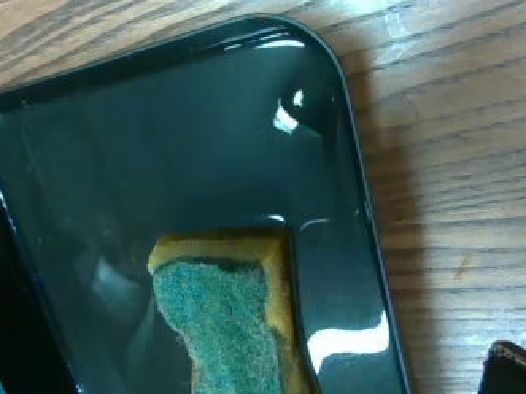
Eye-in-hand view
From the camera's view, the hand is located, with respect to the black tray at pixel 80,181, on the right.
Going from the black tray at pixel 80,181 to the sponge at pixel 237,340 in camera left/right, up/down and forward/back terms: 2.8 inches to the right, 2.4 inches down and 1.4 inches back.
